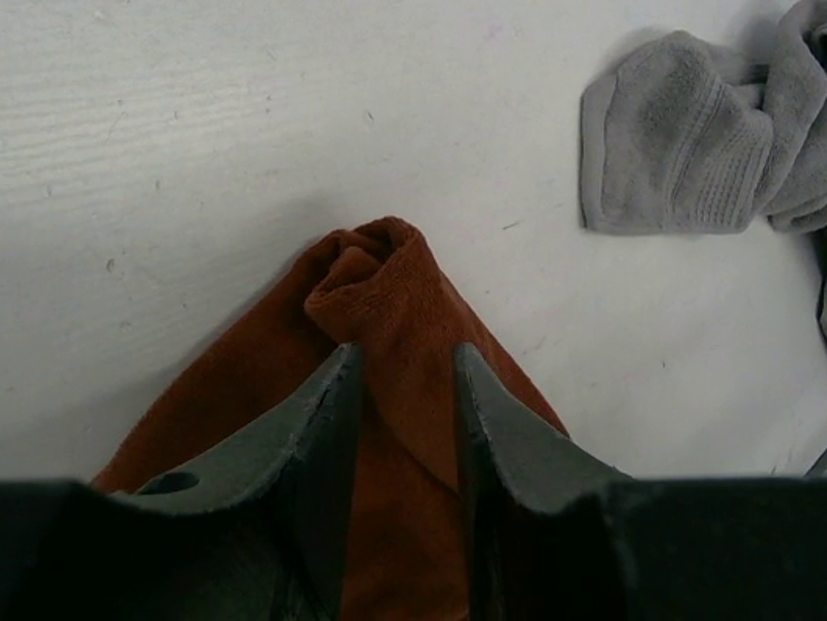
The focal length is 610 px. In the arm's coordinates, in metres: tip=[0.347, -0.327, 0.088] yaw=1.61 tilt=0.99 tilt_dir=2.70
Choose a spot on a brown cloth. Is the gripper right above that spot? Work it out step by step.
Brown cloth: pixel (367, 286)
Spot straight below the gripper: (315, 327)
Offset right in the picture: about 0.013 m
Offset up in the picture: about 0.014 m
Picture right, in the arm's axes = (cos(yaw), sin(yaw)) = (cos(1.61), sin(1.61)) = (-0.039, 0.999)
Picture up, in the arm's axes = (-sin(yaw), cos(yaw)) = (-0.999, -0.039)
Move = offset right * picture right + offset up * picture up = 0.013 * (-0.039, 0.999) + 0.014 * (-0.999, -0.039) = (-0.014, 0.012) m
New position = tip + move = (0.347, -0.327) + (-0.014, 0.012) = (0.333, -0.315) m
Distance to move = sqrt((-0.014)^2 + 0.012^2) = 0.018 m
Lined up (within 0.02 m)? 0.018 < 0.02, so yes
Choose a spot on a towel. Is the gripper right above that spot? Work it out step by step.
Towel: pixel (704, 138)
Spot straight below the gripper: (315, 327)
Offset right in the picture: about 0.210 m
Offset up in the picture: about 0.084 m
Picture right, in the arm's axes = (cos(yaw), sin(yaw)) = (cos(1.61), sin(1.61)) = (-0.039, 0.999)
Picture up, in the arm's axes = (-sin(yaw), cos(yaw)) = (-0.999, -0.039)
Move = offset right * picture right + offset up * picture up = 0.210 * (-0.039, 0.999) + 0.084 * (-0.999, -0.039) = (-0.092, 0.207) m
New position = tip + move = (0.347, -0.327) + (-0.092, 0.207) = (0.255, -0.120) m
Distance to move = sqrt((-0.092)^2 + 0.207^2) = 0.227 m
Lined up (within 0.02 m)? 0.227 >= 0.02, so no
